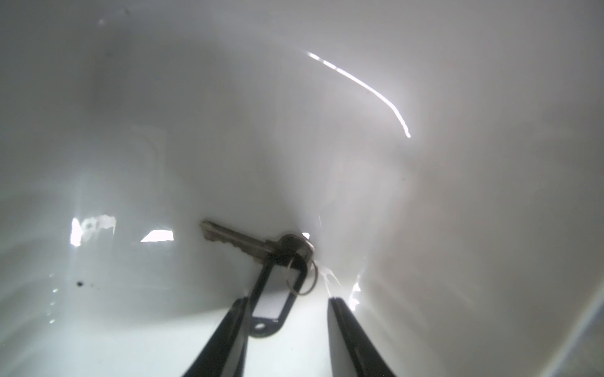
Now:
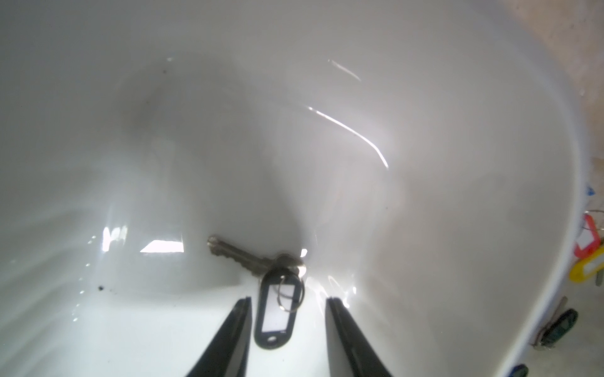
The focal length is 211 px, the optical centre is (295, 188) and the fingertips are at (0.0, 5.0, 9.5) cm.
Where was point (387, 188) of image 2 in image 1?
[403, 154]
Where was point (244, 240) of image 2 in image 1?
[241, 223]
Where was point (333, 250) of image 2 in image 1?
[339, 236]
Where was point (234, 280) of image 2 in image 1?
[232, 270]
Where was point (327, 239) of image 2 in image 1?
[332, 223]
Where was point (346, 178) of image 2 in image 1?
[355, 146]
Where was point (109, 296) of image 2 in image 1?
[91, 291]
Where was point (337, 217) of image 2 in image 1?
[343, 195]
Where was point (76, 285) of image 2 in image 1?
[48, 282]
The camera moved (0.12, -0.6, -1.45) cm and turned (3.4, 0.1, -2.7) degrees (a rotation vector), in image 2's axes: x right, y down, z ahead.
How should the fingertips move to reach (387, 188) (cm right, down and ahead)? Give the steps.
Same point in image 1: (403, 154)
Lens distortion: small
With the camera's turn undone = (403, 154) rotated by (-3.4, -0.1, 2.7) degrees = (403, 172)
Parallax in x = 403 - 387 = 16 px
Pixels from centre = 403 - 295 = 108 px
Depth = (focal length * move right - pixels from centre * move ahead) / parallax = (211 * 0.12 - 108 * (-1.45)) / 16 = (25.32 - (-156.6)) / 16 = 181.92 / 16 = 11.4 cm
Right of the camera = (x - centre x) * depth / focal length = (387 - 295) * 11.4 / 211 = 5.0 cm
Down from the camera = (y - centre y) * depth / focal length = (188 - 188) * 11.4 / 211 = 0.0 cm
Offset = (right, down, depth) - fingertips = (5.0, 0.0, 11.4) - (0.0, 5.0, 9.5) = (5.0, -5.0, 1.9) cm
If I closed now, would that point be between the fingertips? no
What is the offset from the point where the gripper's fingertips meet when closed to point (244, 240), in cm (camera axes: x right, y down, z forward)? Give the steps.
Same point in image 1: (241, 223)
Lens distortion: small
With the camera's turn undone = (241, 223) rotated by (-3.4, -0.1, 2.7) degrees = (238, 233)
Parallax in y = 233 - 240 = -7 px, too small to triangulate
Depth: about 10.5 cm
Right of the camera: about -2.5 cm
Down from the camera: about 2.4 cm
Offset = (right, down, depth) - fingertips = (-2.5, 2.4, 10.5) - (0.0, 5.0, 9.5) = (-2.5, -2.6, 1.0) cm
If I closed now, would that point be between the fingertips? no
